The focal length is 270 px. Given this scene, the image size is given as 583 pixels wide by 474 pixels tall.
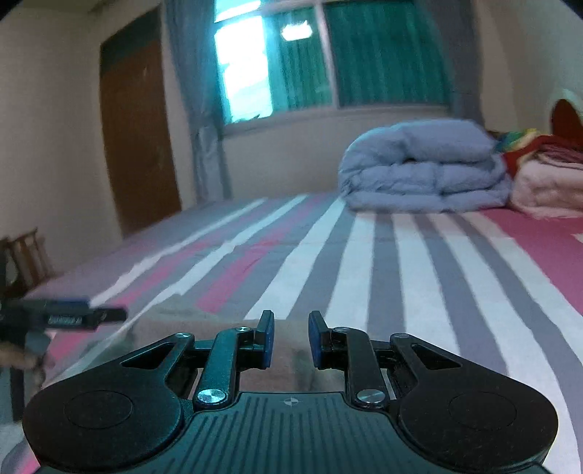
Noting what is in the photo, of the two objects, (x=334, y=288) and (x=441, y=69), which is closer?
(x=334, y=288)

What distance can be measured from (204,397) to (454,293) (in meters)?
0.356

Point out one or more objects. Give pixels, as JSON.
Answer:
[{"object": "pants", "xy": [288, 368]}]

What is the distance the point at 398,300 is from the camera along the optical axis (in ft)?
1.081

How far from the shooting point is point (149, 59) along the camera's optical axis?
1506mm

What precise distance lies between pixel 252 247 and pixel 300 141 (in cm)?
120.6

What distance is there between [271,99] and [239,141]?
1.181 ft

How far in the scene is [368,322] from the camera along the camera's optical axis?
0.300 meters

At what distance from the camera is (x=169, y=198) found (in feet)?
6.241

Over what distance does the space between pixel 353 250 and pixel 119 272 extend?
0.555m

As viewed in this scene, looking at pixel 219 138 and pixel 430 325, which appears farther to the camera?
pixel 219 138

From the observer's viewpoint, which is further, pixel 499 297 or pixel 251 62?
pixel 251 62

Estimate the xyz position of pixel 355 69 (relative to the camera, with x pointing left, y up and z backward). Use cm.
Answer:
(-38.8, 114.5, -140.6)

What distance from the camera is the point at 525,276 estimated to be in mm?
309

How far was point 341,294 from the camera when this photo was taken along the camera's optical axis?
0.369 m

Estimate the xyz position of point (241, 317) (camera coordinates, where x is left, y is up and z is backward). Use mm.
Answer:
(69, -88, -347)

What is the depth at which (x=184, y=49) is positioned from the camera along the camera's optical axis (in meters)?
1.345

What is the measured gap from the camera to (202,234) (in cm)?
78.4
